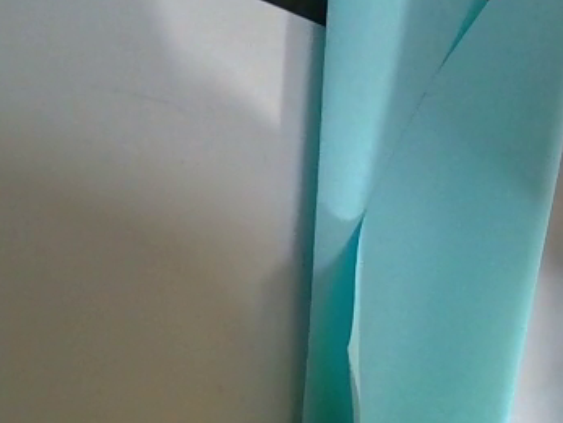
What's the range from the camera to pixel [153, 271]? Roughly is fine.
7 cm
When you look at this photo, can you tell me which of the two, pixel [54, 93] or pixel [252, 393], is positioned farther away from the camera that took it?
Pixel [252, 393]
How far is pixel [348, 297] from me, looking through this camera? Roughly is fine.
9 cm
